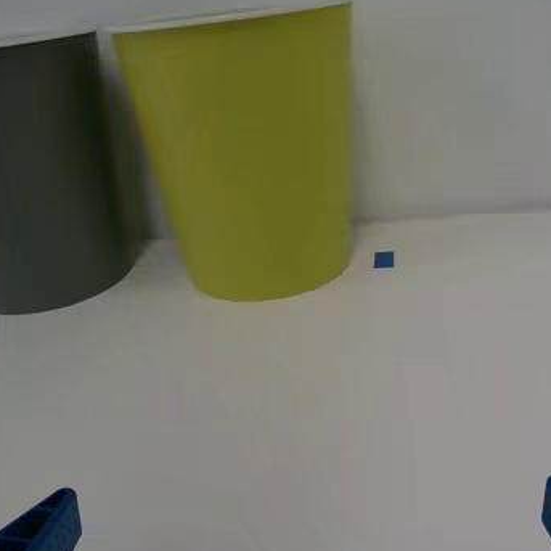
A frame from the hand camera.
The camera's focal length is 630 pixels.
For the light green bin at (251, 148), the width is 176 millimetres.
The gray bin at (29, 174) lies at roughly 518 millimetres from the camera.
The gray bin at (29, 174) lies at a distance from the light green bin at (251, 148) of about 191 millimetres.
